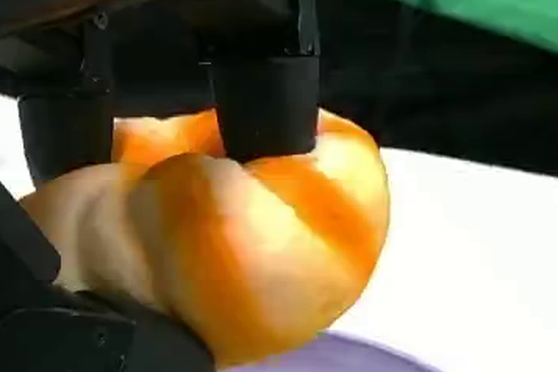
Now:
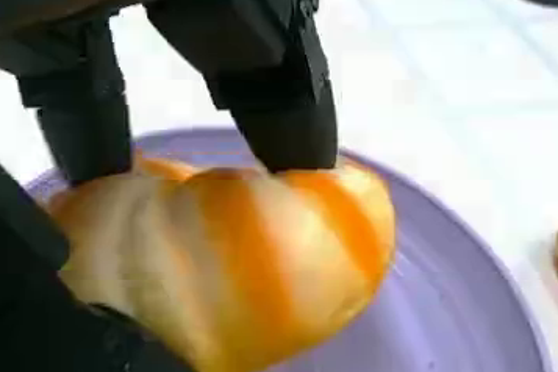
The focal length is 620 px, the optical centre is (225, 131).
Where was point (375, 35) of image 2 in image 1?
[501, 259]
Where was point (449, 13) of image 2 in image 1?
out of view
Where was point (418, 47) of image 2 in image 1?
[545, 284]
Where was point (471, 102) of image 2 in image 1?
out of view
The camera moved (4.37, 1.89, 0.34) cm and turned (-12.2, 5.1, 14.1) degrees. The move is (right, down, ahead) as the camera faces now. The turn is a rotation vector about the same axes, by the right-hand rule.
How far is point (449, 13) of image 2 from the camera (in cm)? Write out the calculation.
Match in image 1: out of view, so can't triangulate
Depth by eye ≈ 41.4 cm
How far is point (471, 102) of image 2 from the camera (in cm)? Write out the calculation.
Match in image 1: out of view, so can't triangulate
Depth by eye ≈ 33.5 cm
